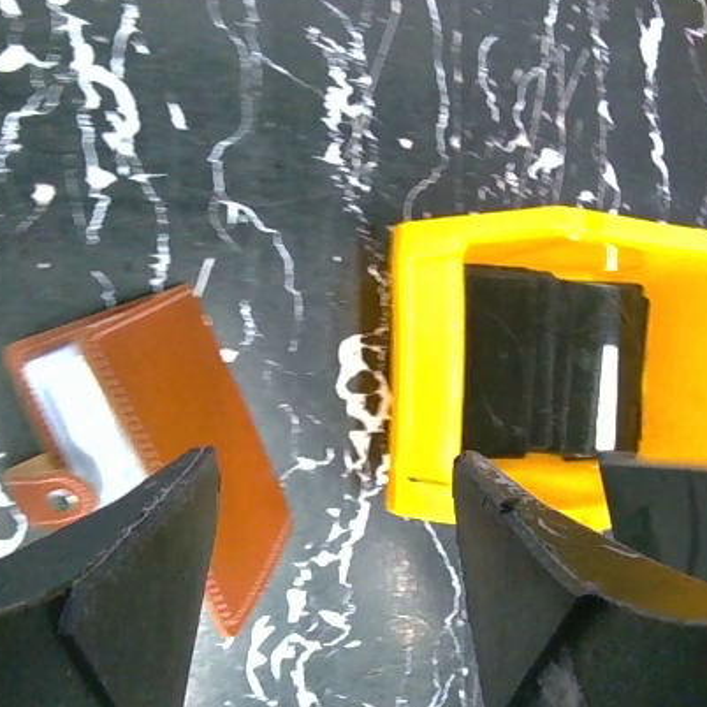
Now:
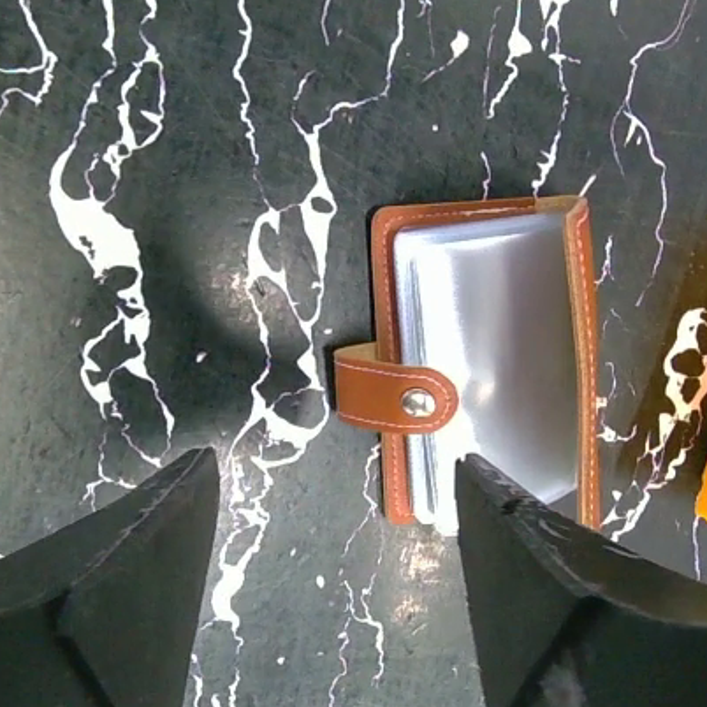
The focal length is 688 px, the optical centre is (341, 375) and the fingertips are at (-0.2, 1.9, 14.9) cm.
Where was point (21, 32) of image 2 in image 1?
out of view
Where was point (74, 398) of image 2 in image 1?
out of view
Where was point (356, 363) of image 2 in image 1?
[12, 479]
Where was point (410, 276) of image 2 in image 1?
[45, 394]
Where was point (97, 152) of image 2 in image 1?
out of view
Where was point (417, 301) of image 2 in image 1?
[57, 413]
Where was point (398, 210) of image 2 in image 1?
[24, 342]
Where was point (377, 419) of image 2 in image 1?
[43, 520]
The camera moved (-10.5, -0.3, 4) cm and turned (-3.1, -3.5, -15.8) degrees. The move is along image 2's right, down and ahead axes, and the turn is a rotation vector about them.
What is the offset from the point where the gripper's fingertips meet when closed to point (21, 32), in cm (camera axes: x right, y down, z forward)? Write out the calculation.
Match in image 1: out of view, so can't triangulate
Depth by eye ≈ 16.9 cm
Right of the camera ≈ -8.0 cm
Down from the camera ≈ -8.6 cm
Offset = (right, down, depth) − fingertips = (-8.0, -8.6, 16.9) − (-0.2, 1.9, 14.9) = (-7.8, -10.5, 2.0) cm
Between the fingers? no
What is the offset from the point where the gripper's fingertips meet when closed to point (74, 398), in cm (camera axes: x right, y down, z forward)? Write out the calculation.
Match in image 1: out of view, so can't triangulate
Depth by eye ≈ 19.1 cm
Right of the camera = (x − centre x) × depth ÷ focal length = (74 − 341) × 19.1 ÷ 688 = -7.4 cm
Down from the camera = (y − centre y) × depth ÷ focal length = (398 − 375) × 19.1 ÷ 688 = 0.6 cm
Offset = (right, down, depth) − fingertips = (-7.4, 0.6, 19.1) − (-0.2, 1.9, 14.9) = (-7.2, -1.3, 4.2) cm
Between the fingers? no
